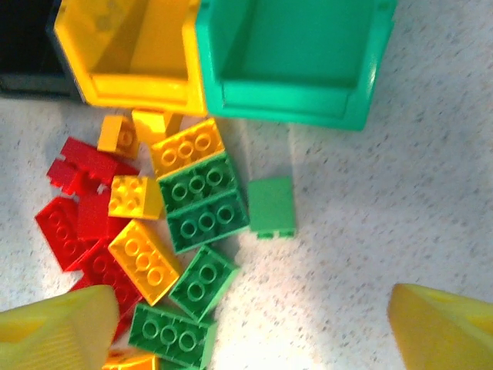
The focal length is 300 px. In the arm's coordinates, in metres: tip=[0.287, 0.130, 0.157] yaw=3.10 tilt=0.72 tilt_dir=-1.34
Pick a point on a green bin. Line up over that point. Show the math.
Green bin: at (293, 58)
Spot straight below the gripper: (296, 274)
Error right in the image ~ 0.007 m
Error up in the image ~ 0.182 m
Image right, in the arm's axes = (cos(yaw), sin(yaw)) = (cos(3.10), sin(3.10)) = (-0.999, 0.042)
Image up, in the arm's axes = (-sin(yaw), cos(yaw)) = (-0.042, -0.999)
Move = error right * image right + error up * image up = 0.007 * (-0.999, 0.042) + 0.182 * (-0.042, -0.999) = (-0.015, -0.182) m
Goal = tip + move = (0.287, 0.130) + (-0.015, -0.182) = (0.272, -0.052) m
Length of the move = sqrt((-0.015)**2 + (-0.182)**2) = 0.183 m
Lined up to begin with (within 0.02 m)? 0.183 >= 0.02, so no
